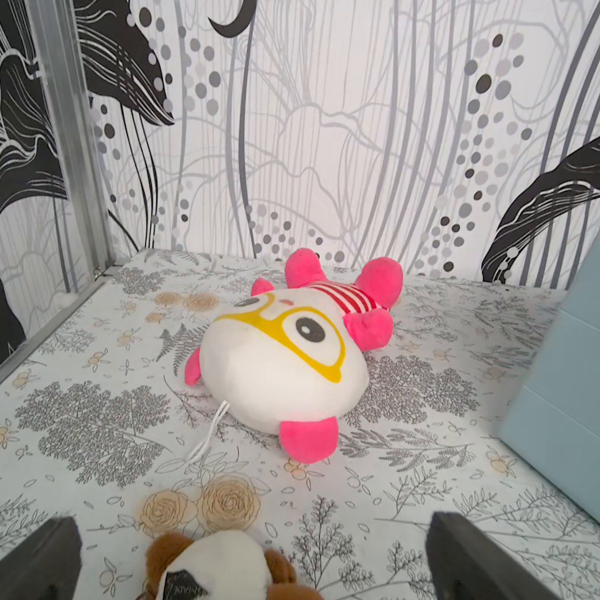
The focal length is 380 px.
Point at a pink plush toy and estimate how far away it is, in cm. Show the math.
Position in the image: (286, 356)
Edge pixels: (235, 305), (368, 372)
Apparent span = √((368 - 235)² + (372 - 305)²) = 149 px
True span ≈ 10.5 cm
Distance = focal length · true span / apparent span = 380 · 10.5 / 149 = 26.8 cm
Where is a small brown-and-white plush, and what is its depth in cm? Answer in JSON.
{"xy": [215, 588], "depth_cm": 17.2}
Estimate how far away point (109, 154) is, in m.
0.504
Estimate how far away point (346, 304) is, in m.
0.322
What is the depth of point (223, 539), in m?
0.198
